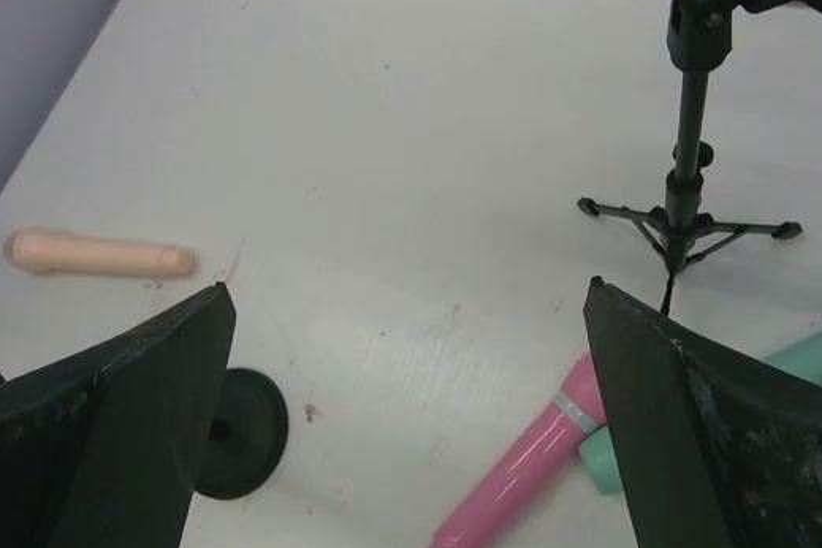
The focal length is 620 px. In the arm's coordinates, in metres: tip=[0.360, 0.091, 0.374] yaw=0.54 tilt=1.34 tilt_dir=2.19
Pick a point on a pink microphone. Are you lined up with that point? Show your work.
Pink microphone: pixel (515, 472)
Where the gripper would land if lowered vertically: (569, 440)
Error right in the picture ≈ -0.040 m
Error up in the picture ≈ -0.019 m
Picture right, in the arm's axes = (cos(yaw), sin(yaw)) = (cos(0.54), sin(0.54)) = (0.858, 0.514)
Picture up, in the arm's axes = (-sin(yaw), cos(yaw)) = (-0.514, 0.858)
Move = error right * picture right + error up * picture up = -0.040 * (0.858, 0.514) + (-0.019) * (-0.514, 0.858) = (-0.025, -0.037) m
Target = tip + move = (0.360, 0.091) + (-0.025, -0.037) = (0.335, 0.054) m
Length of the move = sqrt((-0.025)^2 + (-0.037)^2) = 0.045 m
Lined up (within 0.02 m)? 0.045 >= 0.02, so no
